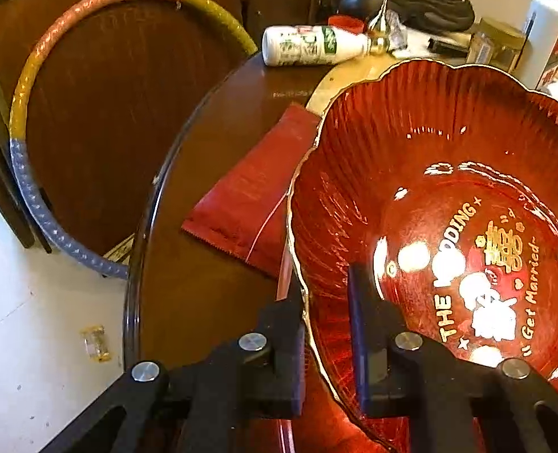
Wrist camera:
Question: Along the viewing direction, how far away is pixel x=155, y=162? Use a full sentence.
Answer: By my estimate, pixel x=155, y=162 is 1.136 metres from the camera.

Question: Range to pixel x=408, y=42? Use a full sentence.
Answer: Pixel x=408, y=42 is at a depth of 0.491 metres.

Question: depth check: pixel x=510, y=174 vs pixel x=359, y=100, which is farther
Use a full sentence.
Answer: Of the pair pixel x=510, y=174 and pixel x=359, y=100, the one farther out is pixel x=510, y=174.

